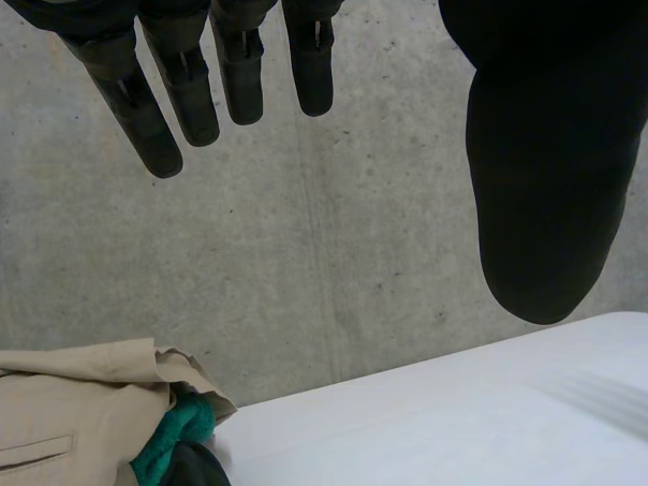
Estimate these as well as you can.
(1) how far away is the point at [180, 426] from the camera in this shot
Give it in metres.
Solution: Its depth is about 0.366m.
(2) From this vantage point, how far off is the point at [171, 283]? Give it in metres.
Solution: About 0.649m.
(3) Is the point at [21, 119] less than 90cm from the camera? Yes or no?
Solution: Yes.
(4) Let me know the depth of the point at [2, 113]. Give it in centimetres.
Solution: It's about 58.3cm away.
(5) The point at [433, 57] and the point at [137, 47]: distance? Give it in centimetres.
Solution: 50.2cm or so.
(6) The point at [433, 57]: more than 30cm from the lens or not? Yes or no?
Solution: Yes.
